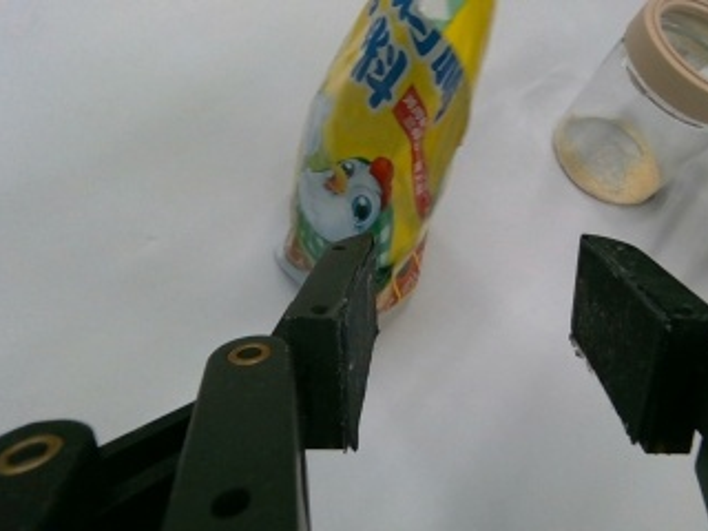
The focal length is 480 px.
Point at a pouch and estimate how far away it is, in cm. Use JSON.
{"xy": [388, 155], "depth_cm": 15.7}
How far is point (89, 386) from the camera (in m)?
0.190
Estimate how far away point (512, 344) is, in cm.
25.0
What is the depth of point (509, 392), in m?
0.238
